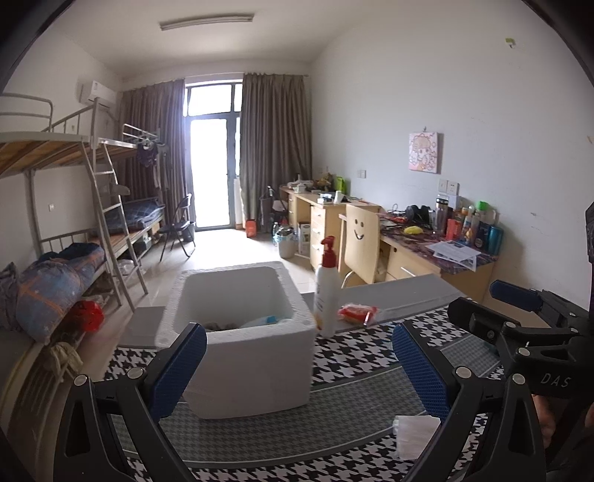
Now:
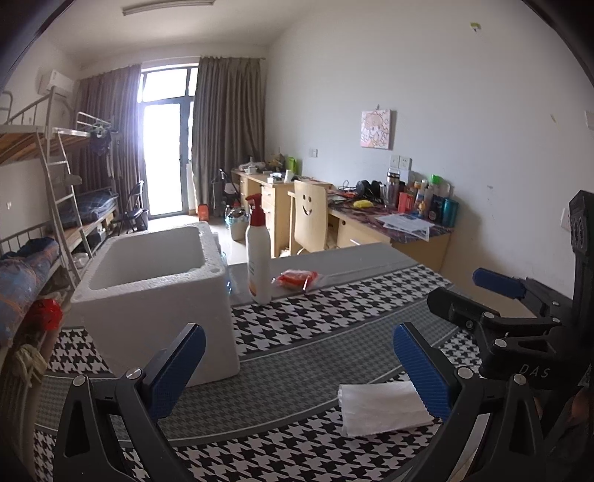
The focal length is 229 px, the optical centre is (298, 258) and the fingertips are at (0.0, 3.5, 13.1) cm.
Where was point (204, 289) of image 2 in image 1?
[296, 340]
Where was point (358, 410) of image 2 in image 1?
[410, 438]
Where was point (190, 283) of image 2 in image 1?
[285, 335]
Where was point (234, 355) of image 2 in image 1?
[307, 388]
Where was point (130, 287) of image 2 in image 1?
[223, 335]
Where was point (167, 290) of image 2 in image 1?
[261, 341]
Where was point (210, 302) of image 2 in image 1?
[298, 349]
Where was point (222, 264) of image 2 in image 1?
[311, 315]
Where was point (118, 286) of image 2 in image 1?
[210, 334]
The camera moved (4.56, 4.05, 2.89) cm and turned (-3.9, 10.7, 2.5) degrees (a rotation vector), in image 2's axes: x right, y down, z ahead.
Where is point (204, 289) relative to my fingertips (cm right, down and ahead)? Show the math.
Match in image 1: (296, 340)
Lens distortion: too large to triangulate
Depth by eye ≈ 19.5 cm
Right of the camera ≈ -8.6 cm
Down from the camera ≈ 2.8 cm
From the fingertips = (right, down, depth) − fingertips = (-8.6, 2.8, 19.5) − (0.0, 3.5, 13.1) = (-8.6, -0.7, 6.4) cm
Would closing now pinch that exact spot? no
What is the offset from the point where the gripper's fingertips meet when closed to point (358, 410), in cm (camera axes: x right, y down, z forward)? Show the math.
Match in image 1: (410, 438)
Lens distortion: too large to triangulate
Depth by eye ≈ 21.0 cm
Right of the camera ≈ 6.7 cm
Down from the camera ≈ 17.0 cm
From the fingertips = (right, down, depth) − fingertips = (6.7, 17.0, 21.0) − (0.0, 3.5, 13.1) = (6.7, 13.5, 7.9) cm
Would closing now pinch that exact spot? no
